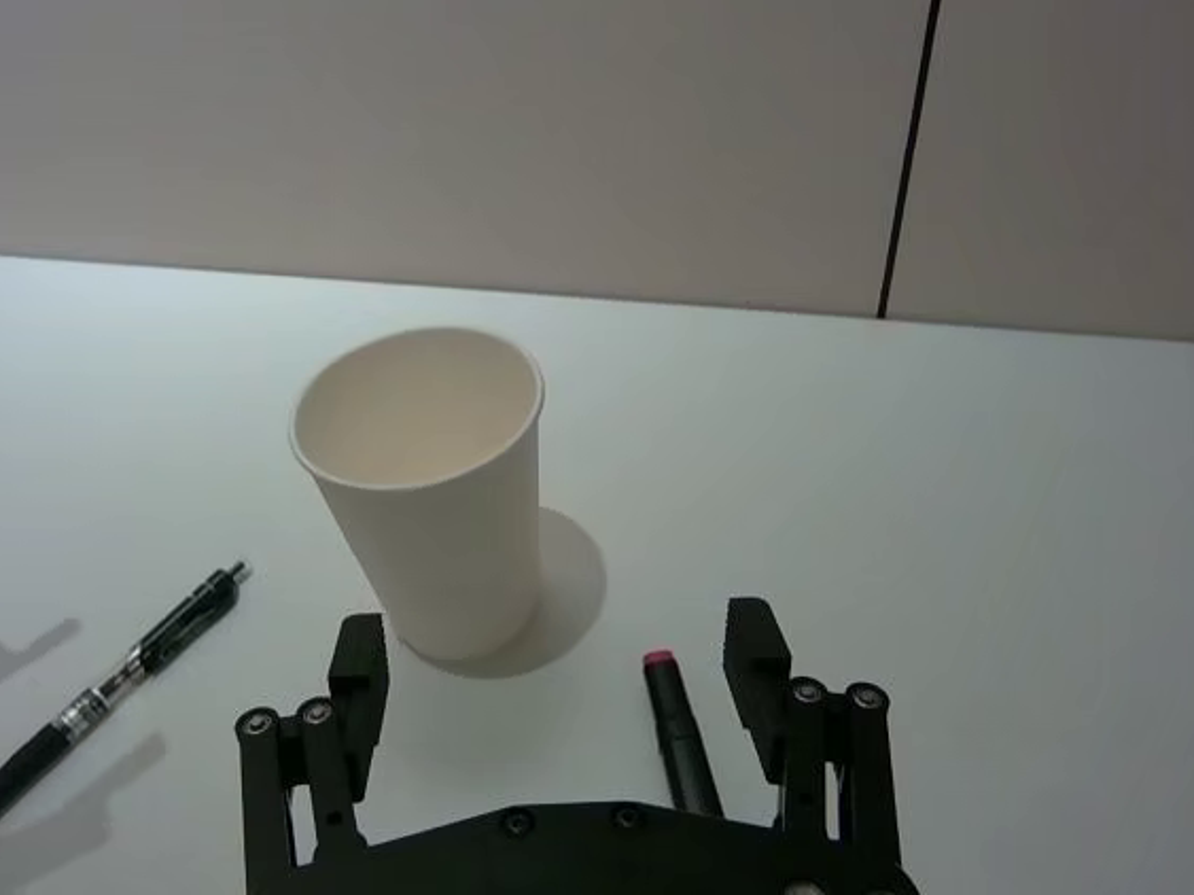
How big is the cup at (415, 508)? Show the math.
Real size ≈ 12.4 cm
Opposite edges: (412, 645), (419, 329)
Size in pixels = √((419 - 412)² + (645 - 329)²) = 316 px
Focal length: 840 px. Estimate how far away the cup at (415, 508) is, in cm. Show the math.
Distance = focal length · real size / size in pixels = 840 · 12.4 / 316 = 33.0 cm
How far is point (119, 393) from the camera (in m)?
0.507
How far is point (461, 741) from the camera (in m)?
0.311
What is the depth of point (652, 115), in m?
0.450
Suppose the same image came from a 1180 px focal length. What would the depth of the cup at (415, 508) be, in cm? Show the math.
Distance = focal length · real size / size in pixels = 1180 · 12.4 / 316 = 46.3 cm
